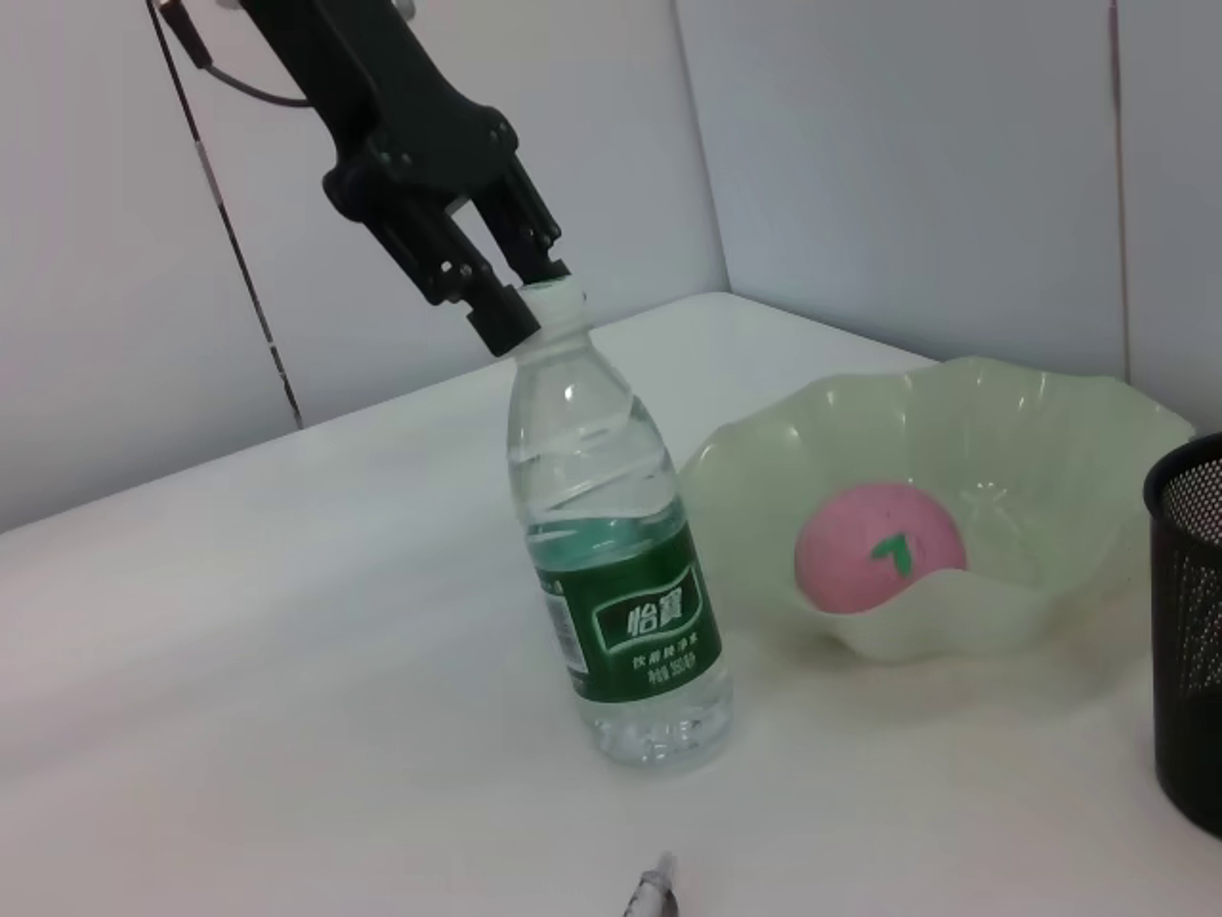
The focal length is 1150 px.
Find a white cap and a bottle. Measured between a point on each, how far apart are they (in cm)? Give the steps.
White cap: at (554, 300), depth ≈ 38.8 cm
Bottle: at (592, 472), depth ≈ 38.7 cm
Gap across the image ≈ 5.9 cm
Depth gap = 38.8 - 38.7 = 0.1 cm
Total distance = √(gap across the image² + depth gap²) = √(5.9² + 0.1²) = 5.9 cm
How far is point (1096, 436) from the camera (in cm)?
52.0
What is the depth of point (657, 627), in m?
0.404
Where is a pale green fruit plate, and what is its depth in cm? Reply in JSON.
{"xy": [1037, 459], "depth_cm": 54.3}
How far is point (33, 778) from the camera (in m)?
0.516
